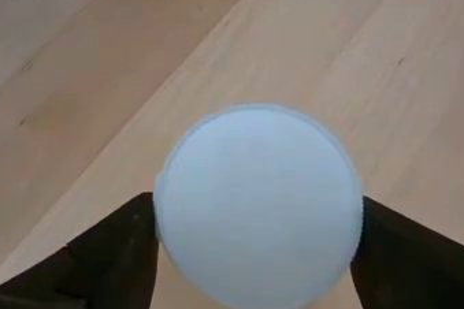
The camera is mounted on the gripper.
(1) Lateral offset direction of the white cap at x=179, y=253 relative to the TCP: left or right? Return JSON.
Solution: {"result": "left"}
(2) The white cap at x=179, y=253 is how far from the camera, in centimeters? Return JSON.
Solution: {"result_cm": 9.2}
